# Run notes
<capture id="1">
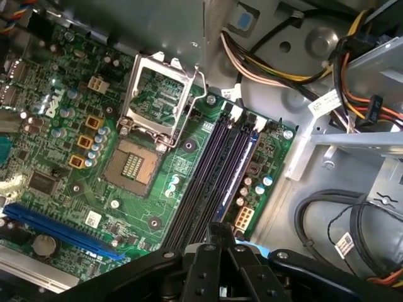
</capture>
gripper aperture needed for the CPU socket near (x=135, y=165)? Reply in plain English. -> To grasp the CPU socket near (x=135, y=165), the gripper must open about 1.6 inches.
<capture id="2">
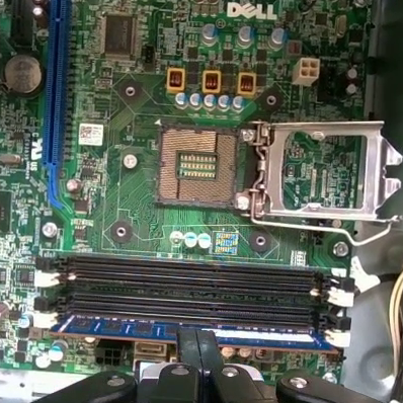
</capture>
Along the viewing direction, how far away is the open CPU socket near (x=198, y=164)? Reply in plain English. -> The distance from the camera to the open CPU socket near (x=198, y=164) is 8.4 inches.
